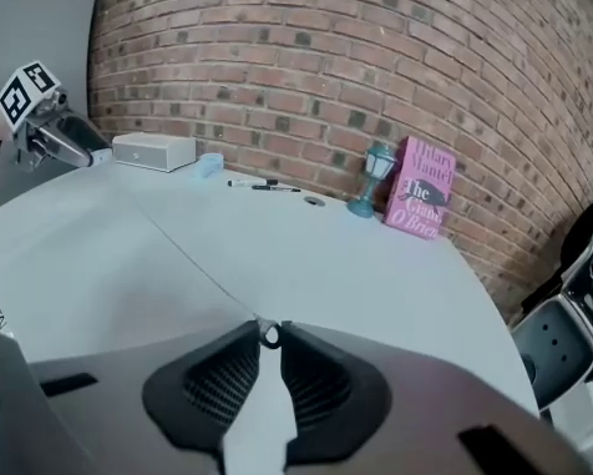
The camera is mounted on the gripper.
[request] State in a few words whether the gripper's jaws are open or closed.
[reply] nearly closed
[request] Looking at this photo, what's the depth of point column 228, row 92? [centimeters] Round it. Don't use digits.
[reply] Forty-three centimetres.
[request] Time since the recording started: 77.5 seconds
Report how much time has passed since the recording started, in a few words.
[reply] 77.5 seconds
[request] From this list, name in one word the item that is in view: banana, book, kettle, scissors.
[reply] book
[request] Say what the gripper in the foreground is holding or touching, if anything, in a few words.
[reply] a small ring-like end of a thin string
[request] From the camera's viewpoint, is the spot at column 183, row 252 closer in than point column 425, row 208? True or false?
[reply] True.
